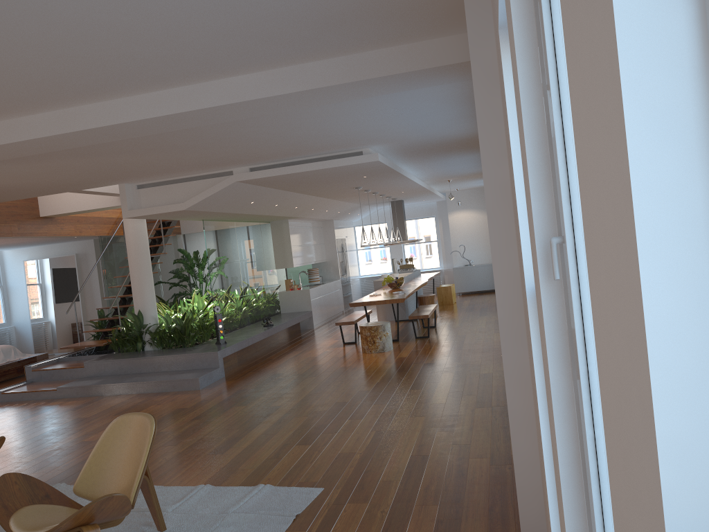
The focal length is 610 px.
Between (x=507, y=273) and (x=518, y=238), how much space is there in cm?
38

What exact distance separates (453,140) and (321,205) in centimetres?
499

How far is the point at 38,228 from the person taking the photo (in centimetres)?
944

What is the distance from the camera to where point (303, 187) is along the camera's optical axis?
912 centimetres

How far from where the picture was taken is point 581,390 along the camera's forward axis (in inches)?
53.6

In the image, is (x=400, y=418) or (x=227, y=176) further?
(x=227, y=176)

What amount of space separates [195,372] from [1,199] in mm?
3414

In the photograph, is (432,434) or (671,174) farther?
(432,434)

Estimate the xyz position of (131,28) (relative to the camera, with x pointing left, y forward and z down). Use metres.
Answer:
(1.13, 3.12, -1.21)

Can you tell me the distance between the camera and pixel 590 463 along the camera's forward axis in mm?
1363

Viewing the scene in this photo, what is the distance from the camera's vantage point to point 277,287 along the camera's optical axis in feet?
41.5

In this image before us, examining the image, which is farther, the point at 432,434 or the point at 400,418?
the point at 400,418

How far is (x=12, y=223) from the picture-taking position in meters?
8.94

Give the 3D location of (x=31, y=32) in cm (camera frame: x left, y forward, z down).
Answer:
(159, 303, -115)

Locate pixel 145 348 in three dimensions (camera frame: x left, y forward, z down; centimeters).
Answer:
(315, 924, 125)

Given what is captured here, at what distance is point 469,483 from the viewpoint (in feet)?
12.7

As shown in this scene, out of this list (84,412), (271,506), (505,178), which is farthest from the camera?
(84,412)

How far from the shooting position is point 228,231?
10605 millimetres

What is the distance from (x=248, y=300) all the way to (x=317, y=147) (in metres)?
5.00

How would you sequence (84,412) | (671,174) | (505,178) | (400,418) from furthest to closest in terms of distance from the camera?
1. (84,412)
2. (400,418)
3. (505,178)
4. (671,174)

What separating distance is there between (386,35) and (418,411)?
3.37 meters

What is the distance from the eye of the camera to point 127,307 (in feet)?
34.4

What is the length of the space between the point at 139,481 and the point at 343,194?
8.22m
